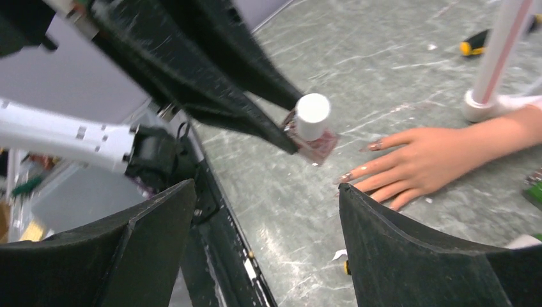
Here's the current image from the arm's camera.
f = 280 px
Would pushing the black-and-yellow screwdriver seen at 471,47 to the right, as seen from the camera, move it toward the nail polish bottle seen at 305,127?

No.

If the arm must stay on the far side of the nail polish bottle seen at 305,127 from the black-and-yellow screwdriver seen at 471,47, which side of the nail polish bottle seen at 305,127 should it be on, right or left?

Left.

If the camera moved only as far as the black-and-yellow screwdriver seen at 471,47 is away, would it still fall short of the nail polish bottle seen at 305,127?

No.

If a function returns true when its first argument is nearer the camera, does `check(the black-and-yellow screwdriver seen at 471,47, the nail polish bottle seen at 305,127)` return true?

No.

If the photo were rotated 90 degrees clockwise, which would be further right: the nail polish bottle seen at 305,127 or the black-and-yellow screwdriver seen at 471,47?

The black-and-yellow screwdriver.

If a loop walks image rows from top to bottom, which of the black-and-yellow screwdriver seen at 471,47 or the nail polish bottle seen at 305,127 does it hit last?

The nail polish bottle.

